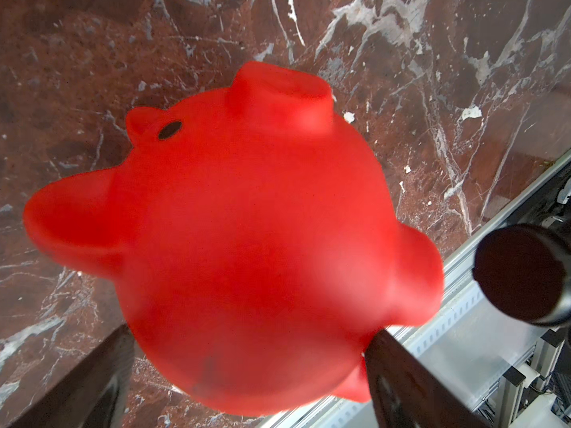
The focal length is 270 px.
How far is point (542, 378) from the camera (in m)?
0.658
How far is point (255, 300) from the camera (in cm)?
6.9
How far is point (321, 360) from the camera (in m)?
0.074
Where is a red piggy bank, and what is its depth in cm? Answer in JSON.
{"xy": [242, 233], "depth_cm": 6.8}
